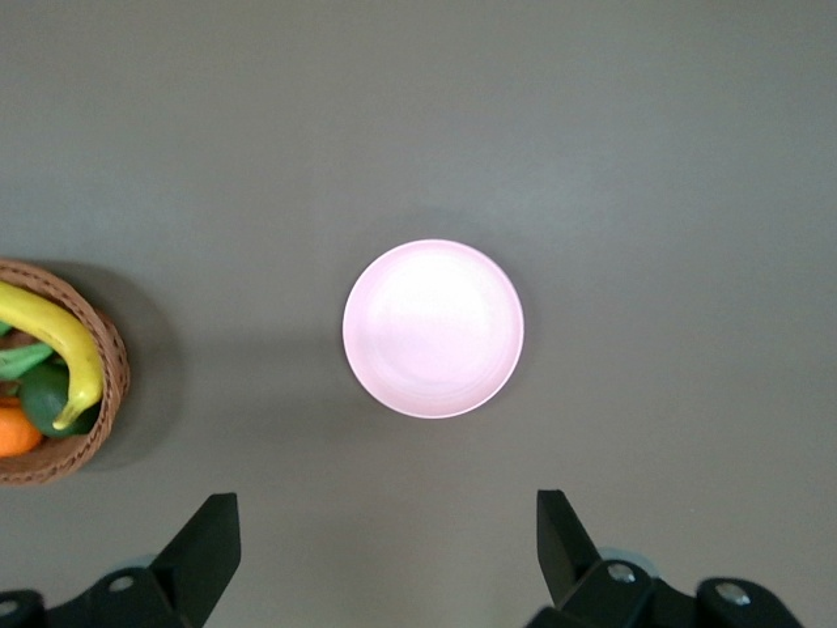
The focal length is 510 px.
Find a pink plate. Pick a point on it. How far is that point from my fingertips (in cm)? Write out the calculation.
Where the fingertips would meet: pixel (388, 500), depth ~ 16.4 cm
Pink plate: pixel (434, 313), depth ~ 57.0 cm
Forward = object depth - fingertip depth = 57.0 - 16.4 = 40.6 cm
Right of the fingertips ~ 2.5 cm
Down from the fingertips ~ -6.3 cm
Straight-line distance = sqrt(forward**2 + right**2 + down**2) = sqrt(40.6**2 + 2.5**2 + (-6.3)**2) = 41.2 cm
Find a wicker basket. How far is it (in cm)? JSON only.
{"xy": [59, 457], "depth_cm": 55.4}
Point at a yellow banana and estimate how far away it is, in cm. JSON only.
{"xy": [24, 310], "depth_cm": 53.2}
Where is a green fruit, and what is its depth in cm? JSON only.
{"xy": [42, 393], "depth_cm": 52.7}
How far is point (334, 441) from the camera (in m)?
0.60
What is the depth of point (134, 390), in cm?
60.0
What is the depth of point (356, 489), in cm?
60.5
